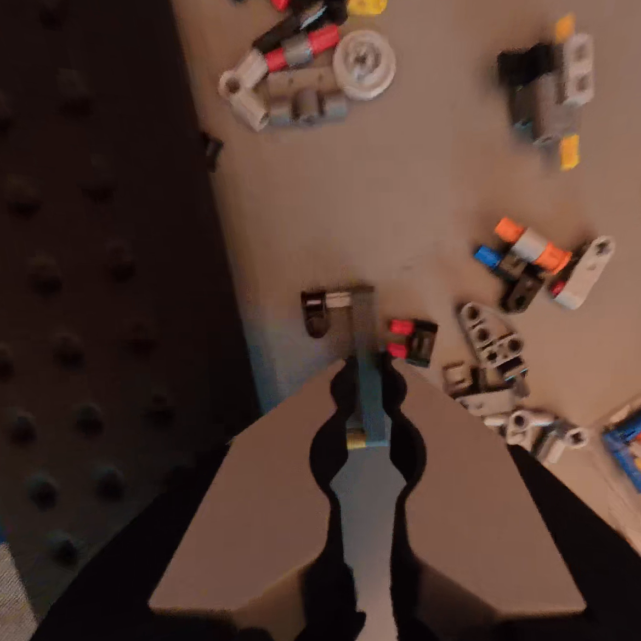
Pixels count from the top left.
Query: Please compute the straight-line distance between the surface at (38,478) and the surface at (0,151). (Unit: millimetres)
Result: Best guess: 99 mm.
Query: Would the surface at (328,515) be more than 40 mm from the camera in this shot?
Result: Yes
Query: what depth is the surface at (566,33) at
(Unit: millimetres)
Result: Estimated at 136 mm.
Query: What's the depth to the surface at (93,460) (millimetres)?
Result: About 146 mm.
Query: In the actual world, the surface at (54,24) is how far from the surface at (566,33) (millimetres)?
Result: roughly 140 mm
Query: What is the distance between the camera and the surface at (54,24) (millimetres)?
Result: It's roughly 144 mm from the lens.
Query: Where along the depth axis is the surface at (14,157), counting from the camera (millimetres)?
Result: Approximately 147 mm.
